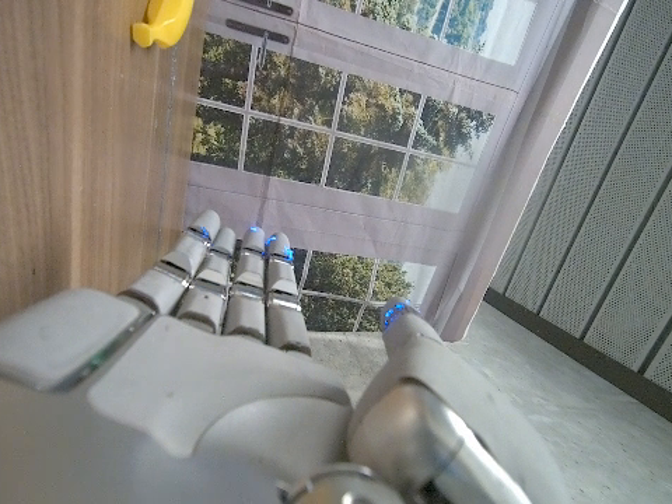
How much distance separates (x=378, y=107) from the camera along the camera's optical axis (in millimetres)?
737

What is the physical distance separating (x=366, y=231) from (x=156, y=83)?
1.928 feet

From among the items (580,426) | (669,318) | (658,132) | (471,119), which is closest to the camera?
(471,119)

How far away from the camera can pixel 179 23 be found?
0.273 meters

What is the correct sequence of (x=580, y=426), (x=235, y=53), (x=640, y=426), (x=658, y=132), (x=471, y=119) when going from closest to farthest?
(x=235, y=53) < (x=471, y=119) < (x=580, y=426) < (x=640, y=426) < (x=658, y=132)

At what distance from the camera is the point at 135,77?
0.254 meters

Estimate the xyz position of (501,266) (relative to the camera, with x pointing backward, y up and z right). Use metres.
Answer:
(-1.712, -0.074, 0.828)

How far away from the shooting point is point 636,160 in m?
1.311

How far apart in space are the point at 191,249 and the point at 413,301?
2.907 feet

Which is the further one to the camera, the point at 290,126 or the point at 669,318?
the point at 669,318

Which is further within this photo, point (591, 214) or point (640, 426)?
point (591, 214)

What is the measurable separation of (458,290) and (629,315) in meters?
0.736

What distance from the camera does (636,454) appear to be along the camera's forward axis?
86.4 centimetres

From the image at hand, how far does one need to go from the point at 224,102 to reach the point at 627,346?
1495 mm

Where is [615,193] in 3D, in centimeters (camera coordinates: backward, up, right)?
(-134.6, 20.0, 104.9)

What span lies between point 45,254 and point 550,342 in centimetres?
170.7

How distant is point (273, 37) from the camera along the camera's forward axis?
24.78 inches

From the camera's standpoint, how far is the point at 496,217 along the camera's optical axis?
898mm

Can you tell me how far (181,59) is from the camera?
42.1cm

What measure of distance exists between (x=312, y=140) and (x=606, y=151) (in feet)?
4.287

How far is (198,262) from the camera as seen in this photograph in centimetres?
12.2

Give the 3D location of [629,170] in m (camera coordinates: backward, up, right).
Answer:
(-1.322, 0.277, 1.074)

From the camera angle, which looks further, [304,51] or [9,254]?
[304,51]
